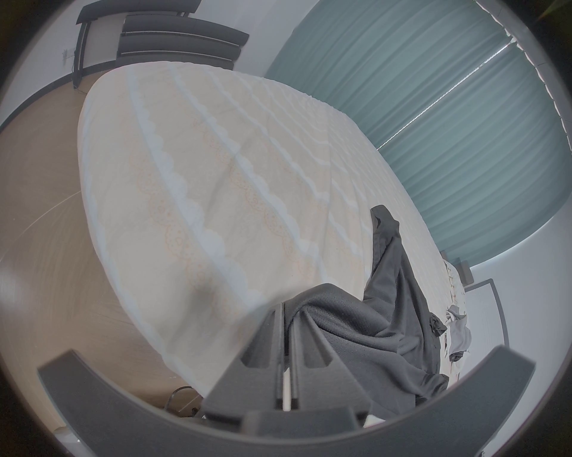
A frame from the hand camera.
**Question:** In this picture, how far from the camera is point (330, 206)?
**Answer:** Its depth is about 20.8 cm.

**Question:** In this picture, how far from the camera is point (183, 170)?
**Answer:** Its depth is about 11.4 cm.

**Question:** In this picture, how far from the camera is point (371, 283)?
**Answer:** Its depth is about 18.9 cm.

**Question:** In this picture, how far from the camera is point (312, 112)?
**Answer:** Its depth is about 40.6 cm.

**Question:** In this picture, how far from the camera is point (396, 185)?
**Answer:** Its depth is about 75.3 cm.

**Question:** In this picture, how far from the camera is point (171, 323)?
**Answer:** Its depth is about 7.6 cm.

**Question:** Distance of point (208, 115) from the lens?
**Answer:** About 15.7 cm from the camera.

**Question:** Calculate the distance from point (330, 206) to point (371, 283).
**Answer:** About 12.2 cm.

